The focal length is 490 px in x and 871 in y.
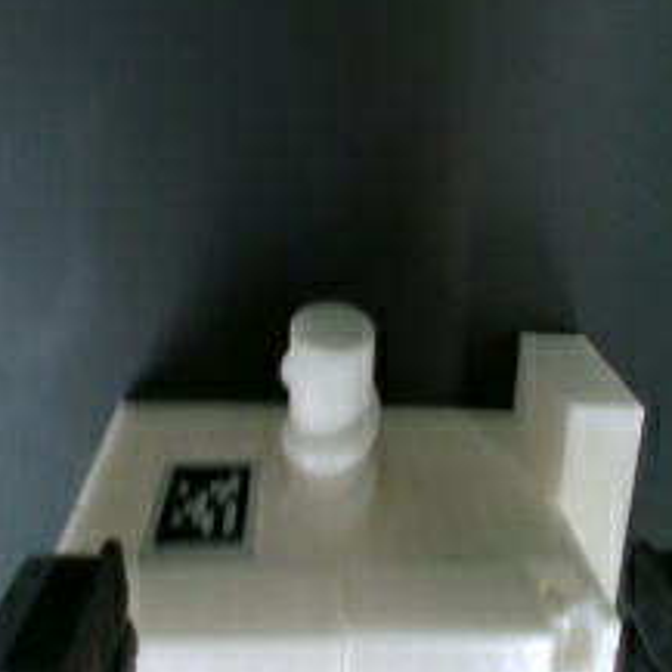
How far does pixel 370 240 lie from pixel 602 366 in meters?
0.070

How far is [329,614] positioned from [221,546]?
0.086 feet

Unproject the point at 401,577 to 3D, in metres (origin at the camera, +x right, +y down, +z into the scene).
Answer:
(0.014, 0.029, 0.106)

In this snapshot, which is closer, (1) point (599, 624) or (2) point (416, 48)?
(1) point (599, 624)

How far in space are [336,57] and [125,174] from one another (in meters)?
0.060

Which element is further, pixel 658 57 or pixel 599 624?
pixel 658 57

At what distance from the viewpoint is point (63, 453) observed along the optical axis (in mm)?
149

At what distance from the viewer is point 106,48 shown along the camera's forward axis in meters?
0.128

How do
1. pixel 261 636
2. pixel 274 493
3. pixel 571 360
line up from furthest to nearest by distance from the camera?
pixel 571 360 → pixel 274 493 → pixel 261 636

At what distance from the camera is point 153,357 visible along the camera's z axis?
14.5cm

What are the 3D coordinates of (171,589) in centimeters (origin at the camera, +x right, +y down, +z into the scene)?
(-3.3, 2.9, 10.1)

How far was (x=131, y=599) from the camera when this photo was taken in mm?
100

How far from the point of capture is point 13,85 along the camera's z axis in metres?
0.128

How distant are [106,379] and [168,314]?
0.072 ft

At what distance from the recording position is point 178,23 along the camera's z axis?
0.128m

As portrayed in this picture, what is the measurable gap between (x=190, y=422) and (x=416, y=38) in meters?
0.087

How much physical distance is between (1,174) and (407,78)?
0.363ft

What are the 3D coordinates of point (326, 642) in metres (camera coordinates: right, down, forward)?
(-0.002, 0.035, 0.100)

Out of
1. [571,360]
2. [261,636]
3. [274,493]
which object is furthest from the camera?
[571,360]

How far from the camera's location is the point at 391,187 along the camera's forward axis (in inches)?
5.54

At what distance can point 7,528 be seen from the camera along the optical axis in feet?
0.501

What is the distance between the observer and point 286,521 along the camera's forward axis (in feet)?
0.371

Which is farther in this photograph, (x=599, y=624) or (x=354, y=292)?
(x=354, y=292)
